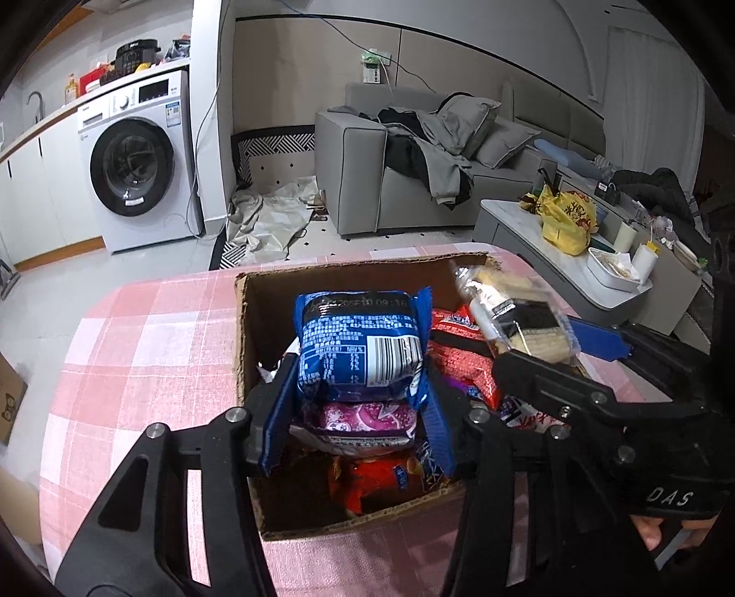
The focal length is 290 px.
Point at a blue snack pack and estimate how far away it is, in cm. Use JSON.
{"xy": [359, 345], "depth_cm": 10.5}
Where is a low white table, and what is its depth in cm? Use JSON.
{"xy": [573, 275], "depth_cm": 81.5}
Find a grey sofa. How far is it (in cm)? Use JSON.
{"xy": [391, 174], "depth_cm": 127.8}
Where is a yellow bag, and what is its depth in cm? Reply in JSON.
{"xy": [565, 215], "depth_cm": 88.3}
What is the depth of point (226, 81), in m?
1.256
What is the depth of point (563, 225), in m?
0.895
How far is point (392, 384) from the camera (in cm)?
10.4
